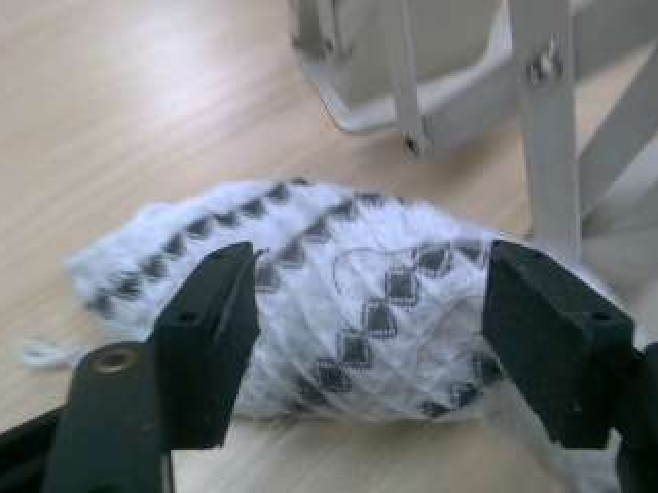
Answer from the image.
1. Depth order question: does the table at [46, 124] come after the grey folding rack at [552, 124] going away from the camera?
yes
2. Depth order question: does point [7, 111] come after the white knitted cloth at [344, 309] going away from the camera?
yes
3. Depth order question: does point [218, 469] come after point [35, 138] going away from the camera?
no
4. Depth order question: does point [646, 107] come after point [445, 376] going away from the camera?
no
